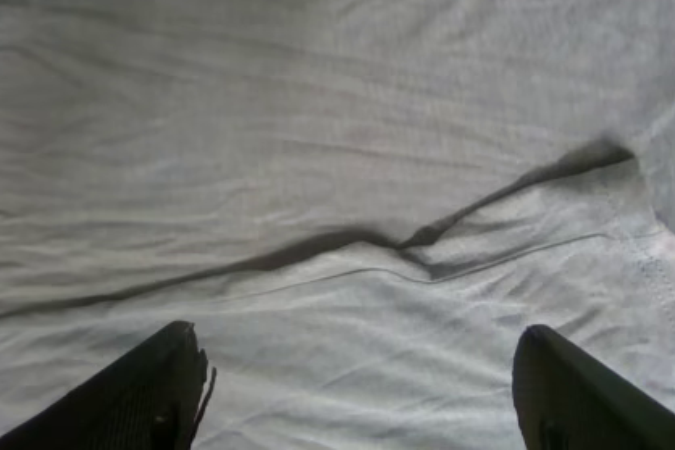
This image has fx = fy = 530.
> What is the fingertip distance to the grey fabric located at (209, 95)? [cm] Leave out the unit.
22.5
